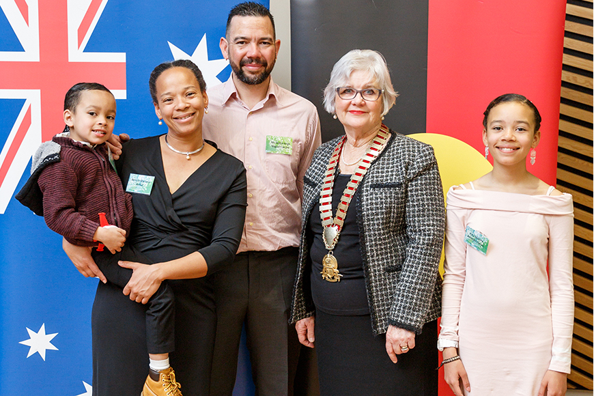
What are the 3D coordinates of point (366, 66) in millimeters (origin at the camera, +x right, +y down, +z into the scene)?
(281, -532, 1827)

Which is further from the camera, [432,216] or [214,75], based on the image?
[214,75]

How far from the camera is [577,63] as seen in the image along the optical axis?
3.55m

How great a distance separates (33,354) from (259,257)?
147 cm

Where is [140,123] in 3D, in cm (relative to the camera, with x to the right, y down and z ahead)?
(-89, -42, 258)

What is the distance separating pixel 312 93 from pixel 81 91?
4.02ft

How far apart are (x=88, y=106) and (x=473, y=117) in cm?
189

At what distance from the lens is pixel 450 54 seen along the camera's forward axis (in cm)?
243

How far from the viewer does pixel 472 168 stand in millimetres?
2449

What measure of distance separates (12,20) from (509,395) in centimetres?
301

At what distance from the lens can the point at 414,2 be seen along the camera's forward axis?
2.46 meters

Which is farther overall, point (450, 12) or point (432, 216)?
point (450, 12)

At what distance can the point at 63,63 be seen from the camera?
8.23 ft

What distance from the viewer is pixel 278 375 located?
2283 millimetres

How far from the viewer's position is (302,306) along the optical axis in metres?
2.02

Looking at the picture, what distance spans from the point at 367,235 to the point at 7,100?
7.04 feet

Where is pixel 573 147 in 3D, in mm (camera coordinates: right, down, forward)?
(2242, -406, 3652)

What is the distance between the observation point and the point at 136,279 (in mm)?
1697

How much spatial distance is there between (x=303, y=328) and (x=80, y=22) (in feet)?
6.72

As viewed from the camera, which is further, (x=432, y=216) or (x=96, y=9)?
(x=96, y=9)

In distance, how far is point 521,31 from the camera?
91.8 inches
